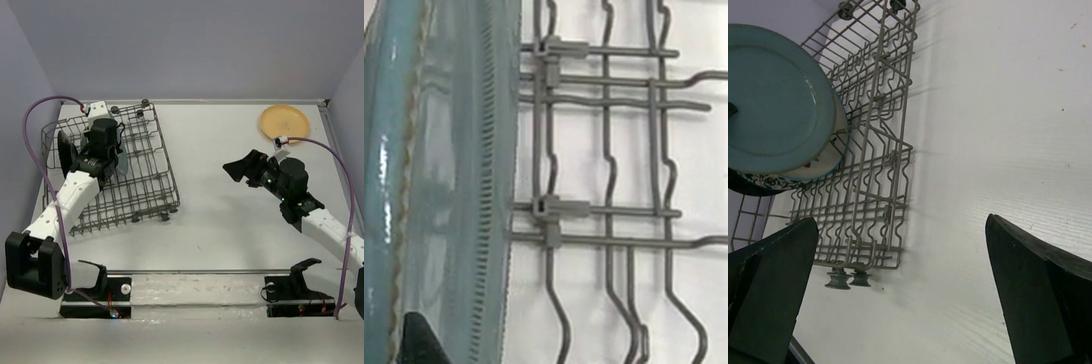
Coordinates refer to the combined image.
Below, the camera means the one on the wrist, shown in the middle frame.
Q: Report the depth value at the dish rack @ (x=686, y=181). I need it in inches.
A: 15.2
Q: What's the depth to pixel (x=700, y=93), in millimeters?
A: 404
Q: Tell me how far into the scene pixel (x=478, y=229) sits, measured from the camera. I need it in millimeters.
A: 234
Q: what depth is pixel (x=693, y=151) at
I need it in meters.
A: 0.393
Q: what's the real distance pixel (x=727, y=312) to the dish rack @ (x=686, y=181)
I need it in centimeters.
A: 6.8
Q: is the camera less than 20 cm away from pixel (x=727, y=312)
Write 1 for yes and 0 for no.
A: 0
